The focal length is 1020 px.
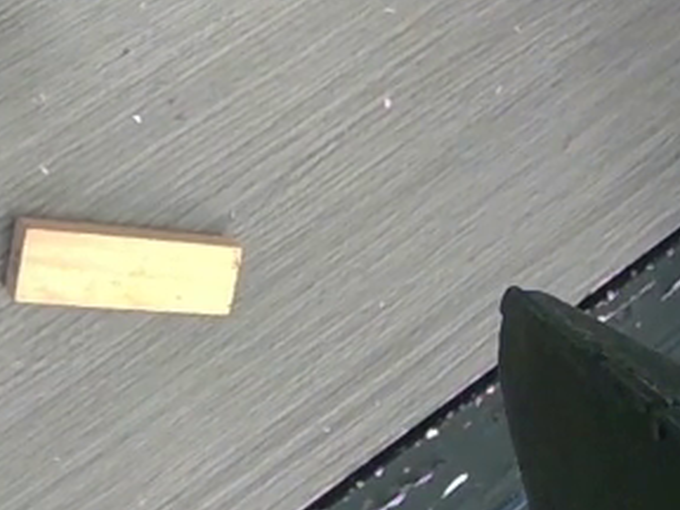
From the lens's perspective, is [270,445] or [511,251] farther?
[511,251]

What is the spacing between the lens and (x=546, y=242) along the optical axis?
430mm

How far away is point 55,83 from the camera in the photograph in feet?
1.010

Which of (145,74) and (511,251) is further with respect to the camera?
(511,251)

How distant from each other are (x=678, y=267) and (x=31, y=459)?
0.291m

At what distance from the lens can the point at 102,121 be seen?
319mm

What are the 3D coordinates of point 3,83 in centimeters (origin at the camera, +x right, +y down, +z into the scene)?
(-10.3, -5.2, 30.0)

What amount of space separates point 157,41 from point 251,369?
126 mm

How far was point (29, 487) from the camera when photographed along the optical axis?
0.345 m

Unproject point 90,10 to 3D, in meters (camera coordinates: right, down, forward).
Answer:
(-0.078, -0.076, 0.307)

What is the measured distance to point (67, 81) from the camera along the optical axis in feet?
1.017

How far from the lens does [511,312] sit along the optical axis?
0.152 m

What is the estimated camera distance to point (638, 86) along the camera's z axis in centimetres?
43.1

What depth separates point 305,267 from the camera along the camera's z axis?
0.376m

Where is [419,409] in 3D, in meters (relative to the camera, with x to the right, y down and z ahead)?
(0.030, 0.061, 0.423)

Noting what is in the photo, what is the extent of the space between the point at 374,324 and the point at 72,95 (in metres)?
0.150

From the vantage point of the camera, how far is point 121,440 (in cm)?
35.8

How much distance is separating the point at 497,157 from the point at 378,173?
0.053m

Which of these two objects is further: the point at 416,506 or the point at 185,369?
the point at 416,506

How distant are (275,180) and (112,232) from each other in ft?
0.213

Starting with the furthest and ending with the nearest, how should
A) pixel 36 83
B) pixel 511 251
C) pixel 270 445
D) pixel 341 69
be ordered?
pixel 511 251 > pixel 270 445 > pixel 341 69 > pixel 36 83

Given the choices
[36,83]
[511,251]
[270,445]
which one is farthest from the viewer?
[511,251]

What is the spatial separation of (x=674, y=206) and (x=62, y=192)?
27.2 cm
